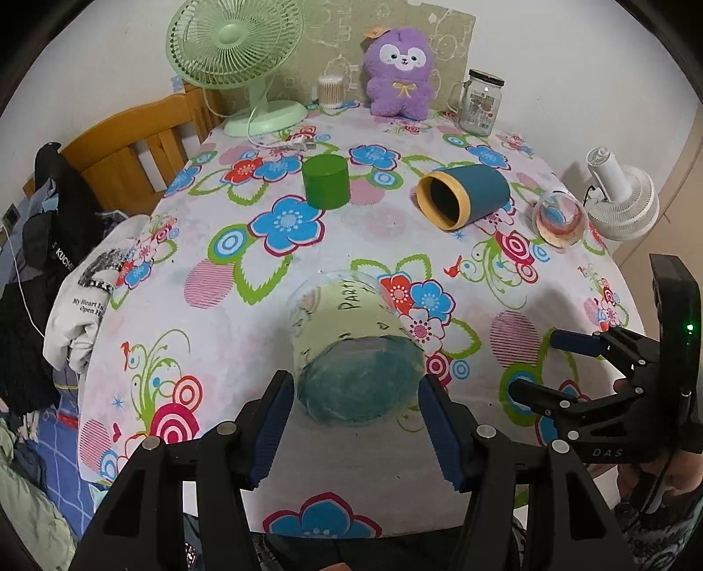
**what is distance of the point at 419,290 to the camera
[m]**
0.236 m

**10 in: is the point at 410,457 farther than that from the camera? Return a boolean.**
false

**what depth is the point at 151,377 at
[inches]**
7.3 in

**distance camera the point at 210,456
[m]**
0.061 m

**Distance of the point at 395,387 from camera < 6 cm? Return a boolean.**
false

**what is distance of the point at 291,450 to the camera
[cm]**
16.6 cm

